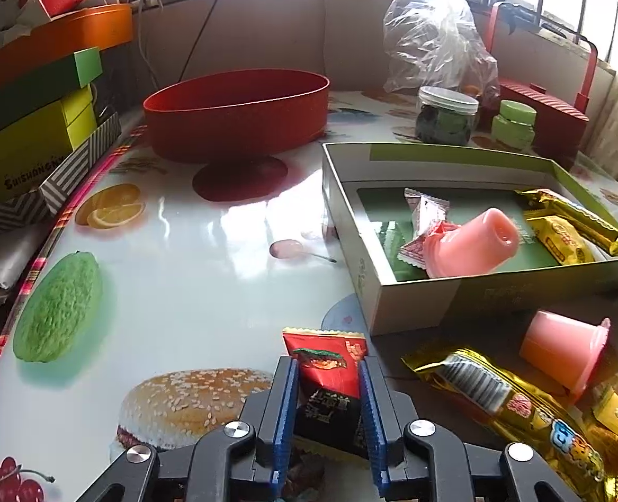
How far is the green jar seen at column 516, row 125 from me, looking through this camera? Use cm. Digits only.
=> 34.1
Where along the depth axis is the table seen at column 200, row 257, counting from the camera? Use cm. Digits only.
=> 19.6
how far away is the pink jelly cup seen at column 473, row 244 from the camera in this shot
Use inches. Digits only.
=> 5.9
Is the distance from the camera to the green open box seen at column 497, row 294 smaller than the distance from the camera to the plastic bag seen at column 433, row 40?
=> yes
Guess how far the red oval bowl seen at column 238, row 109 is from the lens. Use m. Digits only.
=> 0.262
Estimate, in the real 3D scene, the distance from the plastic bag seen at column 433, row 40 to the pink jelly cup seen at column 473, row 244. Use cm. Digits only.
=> 37.4
